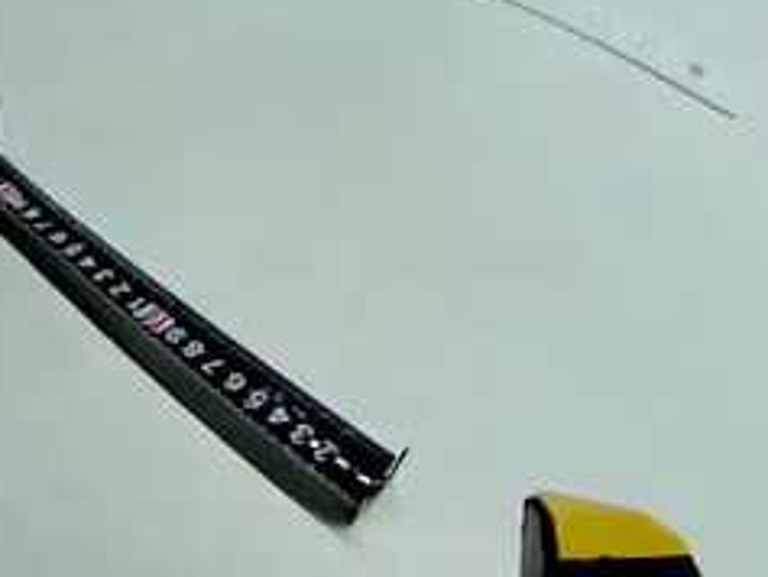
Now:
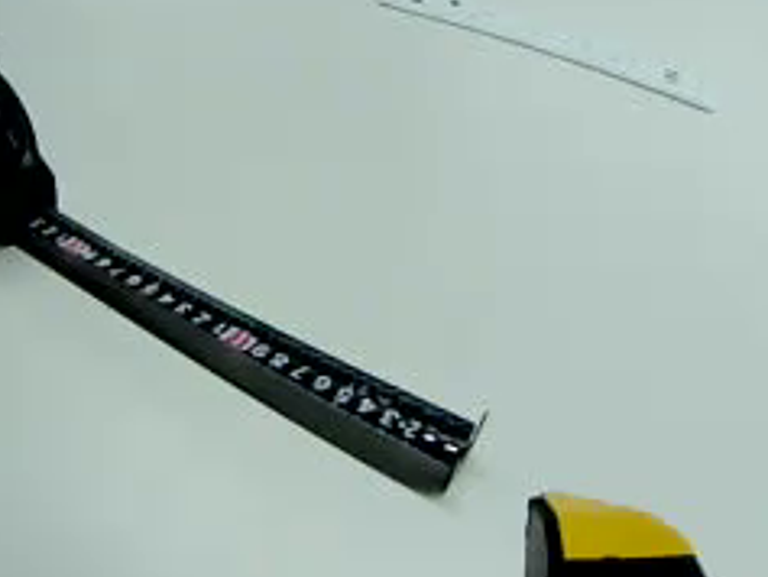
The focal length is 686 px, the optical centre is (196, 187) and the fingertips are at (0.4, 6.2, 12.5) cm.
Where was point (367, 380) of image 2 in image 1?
[284, 386]
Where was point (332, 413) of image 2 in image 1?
[238, 420]
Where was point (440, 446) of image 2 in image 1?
[352, 476]
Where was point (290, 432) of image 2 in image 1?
[197, 433]
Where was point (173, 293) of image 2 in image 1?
[96, 256]
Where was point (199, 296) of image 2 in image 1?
[121, 263]
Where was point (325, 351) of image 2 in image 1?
[243, 346]
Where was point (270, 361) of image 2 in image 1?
[183, 349]
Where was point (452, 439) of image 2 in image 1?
[365, 470]
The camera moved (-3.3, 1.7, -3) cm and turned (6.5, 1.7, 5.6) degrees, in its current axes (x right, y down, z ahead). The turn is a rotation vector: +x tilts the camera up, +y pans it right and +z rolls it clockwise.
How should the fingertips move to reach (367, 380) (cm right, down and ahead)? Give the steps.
Match in image 1: (284, 386)
Lens distortion: small
Without the rotation = (284, 386) rotated by (-6.5, -1.7, -5.6) degrees = (290, 463)
Parallax in y = 463 − 380 = 83 px
Pixels from centre = 463 − 187 = 276 px
Depth = (focal length × move down − pixels from centre × move ahead) ÷ parallax = (686 × 1.7 − 276 × (-3)) ÷ 83 = (1166.2 − (-828)) ÷ 83 = 1994.2 ÷ 83 = 24.0 cm
Right of the camera ≈ 6.3 cm
Down from the camera ≈ 7.2 cm
From the fingertips = (right, down, depth) − fingertips = (6.3, 7.2, 24.0) − (0.4, 6.2, 12.5) = (5.9, 1.0, 11.5) cm
If I closed now, would that point be between the fingertips? no
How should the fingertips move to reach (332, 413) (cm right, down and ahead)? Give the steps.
Match in image 1: (238, 420)
Lens distortion: small
Without the rotation = (238, 420) rotated by (-6.5, -1.7, -5.6) degrees = (247, 505)
Parallax in y = 505 − 413 = 92 px
Pixels from centre = 505 − 187 = 318 px
Depth = (focal length × move down − pixels from centre × move ahead) ÷ parallax = (686 × 1.7 − 318 × (-3)) ÷ 92 = (1166.2 − (-954)) ÷ 92 = 2120.2 ÷ 92 = 23.0 cm
Right of the camera ≈ 4.8 cm
Down from the camera ≈ 8.0 cm
From the fingertips = (right, down, depth) − fingertips = (4.8, 8.0, 23.0) − (0.4, 6.2, 12.5) = (4.4, 1.8, 10.5) cm
If I closed now, would that point be between the fingertips? no
